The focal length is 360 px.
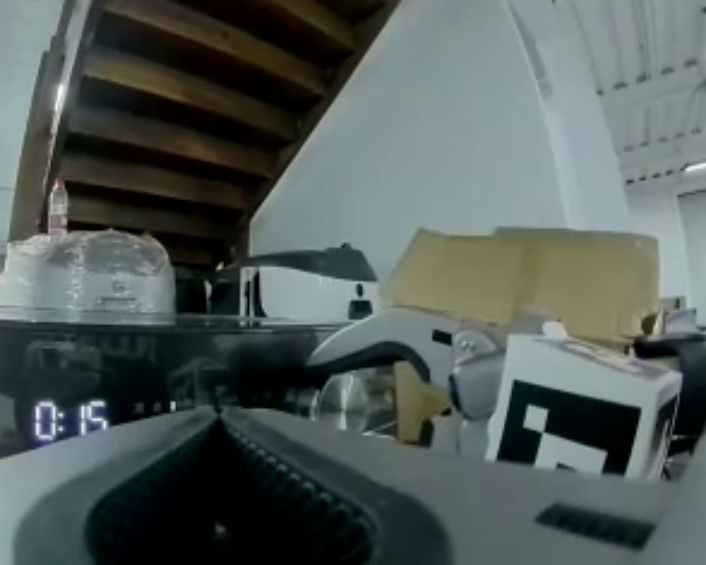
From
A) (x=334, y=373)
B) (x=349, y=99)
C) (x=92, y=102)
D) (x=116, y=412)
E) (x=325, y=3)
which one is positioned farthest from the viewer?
(x=349, y=99)

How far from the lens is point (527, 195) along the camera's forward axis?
136.7 centimetres

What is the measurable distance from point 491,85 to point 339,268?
959 millimetres

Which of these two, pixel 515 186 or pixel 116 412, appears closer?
pixel 116 412

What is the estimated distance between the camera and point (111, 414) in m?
0.16

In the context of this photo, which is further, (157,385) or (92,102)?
(92,102)

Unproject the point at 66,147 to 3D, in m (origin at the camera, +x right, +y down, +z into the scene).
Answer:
(-1.308, -0.631, 1.251)

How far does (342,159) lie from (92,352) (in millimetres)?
1824

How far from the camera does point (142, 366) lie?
0.18 metres

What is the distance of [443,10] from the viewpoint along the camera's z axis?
1.48 metres

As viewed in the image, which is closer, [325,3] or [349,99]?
[325,3]

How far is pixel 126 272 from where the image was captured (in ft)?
3.01

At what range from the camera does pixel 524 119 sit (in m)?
1.34

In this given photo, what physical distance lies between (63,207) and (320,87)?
1360 mm

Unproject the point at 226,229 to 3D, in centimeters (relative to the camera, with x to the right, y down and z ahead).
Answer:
(-81.5, -34.6, 227.9)

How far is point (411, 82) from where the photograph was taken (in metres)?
1.60

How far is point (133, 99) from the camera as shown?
4.043 feet

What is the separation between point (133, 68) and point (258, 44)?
57.7cm

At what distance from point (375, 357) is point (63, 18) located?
1938 mm

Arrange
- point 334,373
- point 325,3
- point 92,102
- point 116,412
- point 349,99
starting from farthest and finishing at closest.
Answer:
point 349,99
point 325,3
point 92,102
point 334,373
point 116,412

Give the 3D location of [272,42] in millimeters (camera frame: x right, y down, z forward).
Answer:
(-304, -1119, 1455)

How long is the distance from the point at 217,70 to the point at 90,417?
1.68 metres

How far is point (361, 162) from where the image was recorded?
178.3cm
